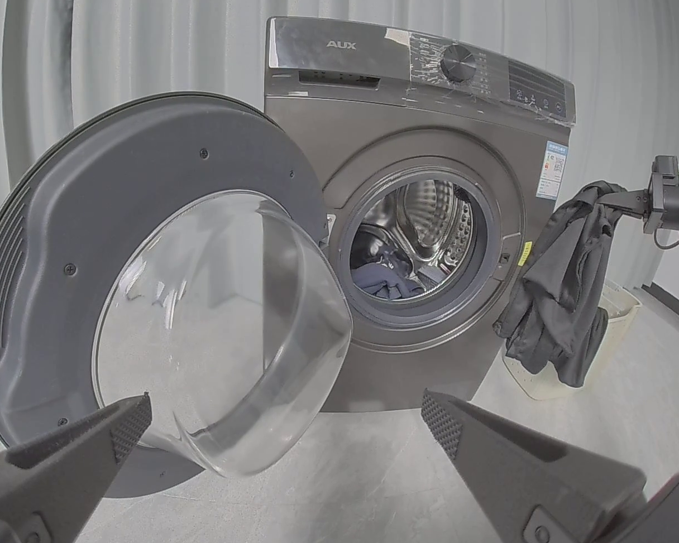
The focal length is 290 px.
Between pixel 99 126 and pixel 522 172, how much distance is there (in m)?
0.622

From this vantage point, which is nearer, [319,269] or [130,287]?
[130,287]

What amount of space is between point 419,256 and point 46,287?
88.0 centimetres

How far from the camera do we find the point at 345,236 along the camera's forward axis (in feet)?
1.637

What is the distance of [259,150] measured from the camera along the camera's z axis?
0.249m

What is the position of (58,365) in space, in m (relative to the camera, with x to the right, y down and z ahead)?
(-0.178, 0.067, 0.129)

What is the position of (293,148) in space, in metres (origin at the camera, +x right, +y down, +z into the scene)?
(-0.047, -0.135, 0.297)

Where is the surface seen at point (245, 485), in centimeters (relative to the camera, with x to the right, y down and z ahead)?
(-17.7, 46.1, 51.3)

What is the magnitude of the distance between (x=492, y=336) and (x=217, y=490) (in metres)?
0.706

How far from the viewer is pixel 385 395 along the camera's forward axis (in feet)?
2.323

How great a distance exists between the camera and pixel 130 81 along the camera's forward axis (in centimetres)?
64.0

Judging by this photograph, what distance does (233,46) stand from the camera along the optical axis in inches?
26.54

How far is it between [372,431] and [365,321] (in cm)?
32.4

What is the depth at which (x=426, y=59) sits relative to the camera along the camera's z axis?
0.375 meters

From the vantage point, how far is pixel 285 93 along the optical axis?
0.370 m

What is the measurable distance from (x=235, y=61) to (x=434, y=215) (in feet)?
2.473

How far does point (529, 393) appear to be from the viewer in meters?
0.839

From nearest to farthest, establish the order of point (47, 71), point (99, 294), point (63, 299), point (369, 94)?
point (63, 299) < point (99, 294) < point (369, 94) < point (47, 71)

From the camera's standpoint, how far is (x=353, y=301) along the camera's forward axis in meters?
0.563

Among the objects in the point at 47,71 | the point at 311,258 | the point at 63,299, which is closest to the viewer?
the point at 63,299

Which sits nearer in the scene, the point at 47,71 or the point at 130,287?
the point at 130,287

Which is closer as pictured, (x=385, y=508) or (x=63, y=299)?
(x=63, y=299)

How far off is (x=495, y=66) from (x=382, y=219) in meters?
0.473
